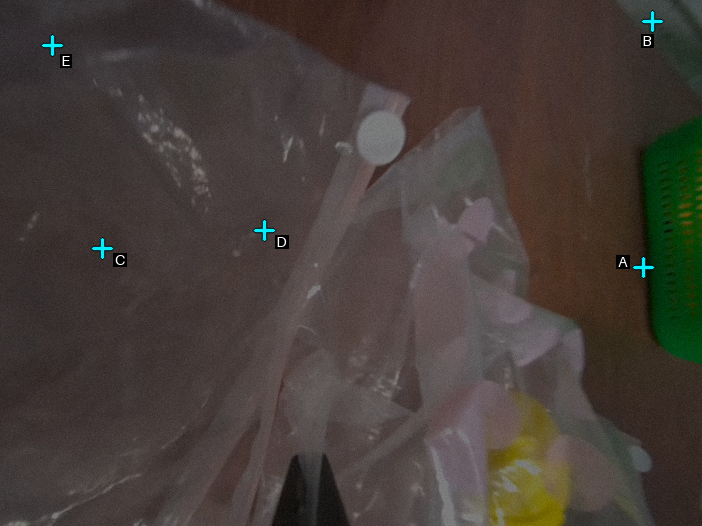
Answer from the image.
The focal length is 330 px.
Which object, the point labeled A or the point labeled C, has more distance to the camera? The point labeled A
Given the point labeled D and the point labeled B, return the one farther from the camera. The point labeled B
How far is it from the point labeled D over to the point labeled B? 19.7 in
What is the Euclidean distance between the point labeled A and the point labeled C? 16.8 in
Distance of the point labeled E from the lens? 4.4 in
